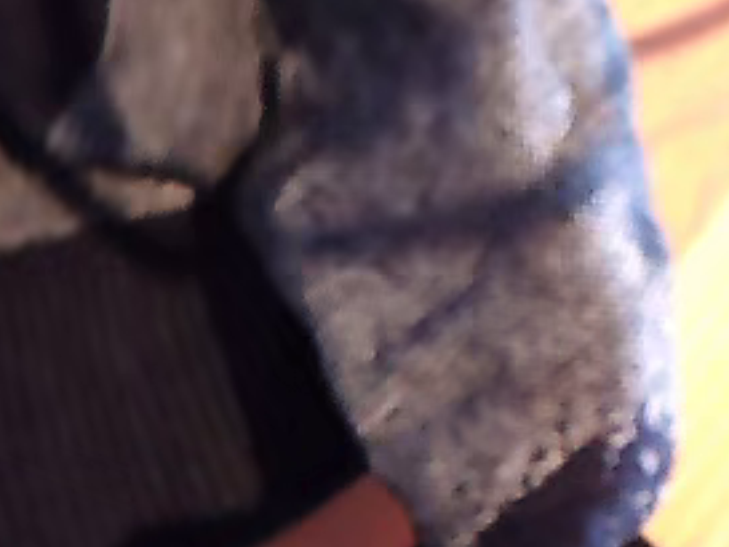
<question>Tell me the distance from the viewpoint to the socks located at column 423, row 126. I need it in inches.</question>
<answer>4.2</answer>
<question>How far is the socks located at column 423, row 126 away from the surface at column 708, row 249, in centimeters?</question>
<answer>8.1</answer>
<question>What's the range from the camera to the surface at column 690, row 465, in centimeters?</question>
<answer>17.8</answer>
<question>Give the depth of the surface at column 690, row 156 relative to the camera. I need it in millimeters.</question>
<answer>169</answer>
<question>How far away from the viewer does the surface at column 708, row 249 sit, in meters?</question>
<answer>0.173</answer>
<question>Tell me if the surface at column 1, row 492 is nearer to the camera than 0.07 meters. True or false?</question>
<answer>false</answer>
